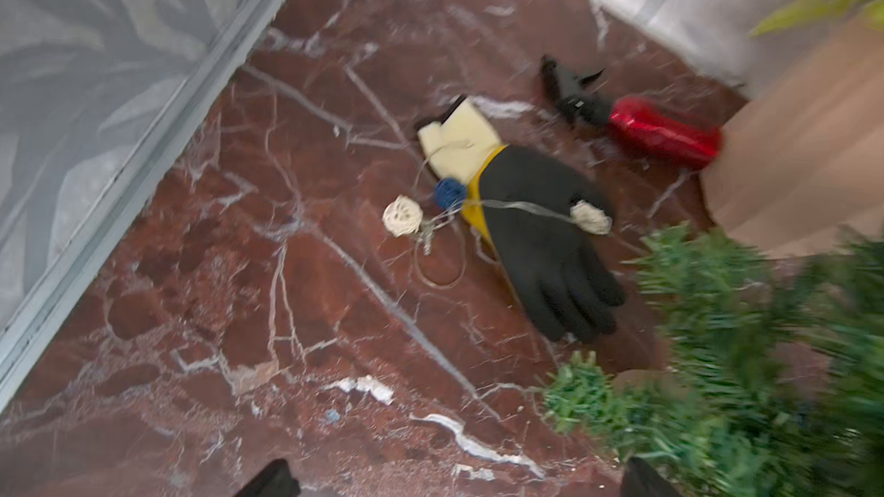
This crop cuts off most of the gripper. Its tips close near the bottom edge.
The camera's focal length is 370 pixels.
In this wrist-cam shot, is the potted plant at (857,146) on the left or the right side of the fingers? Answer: Right
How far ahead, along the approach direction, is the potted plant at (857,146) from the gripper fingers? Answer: Around 0.215 meters
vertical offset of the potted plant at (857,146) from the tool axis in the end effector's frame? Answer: 0.040 meters up
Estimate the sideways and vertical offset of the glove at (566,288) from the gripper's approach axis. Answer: 0.100 meters right and 0.079 meters down
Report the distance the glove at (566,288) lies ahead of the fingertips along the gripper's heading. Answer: Around 0.228 meters
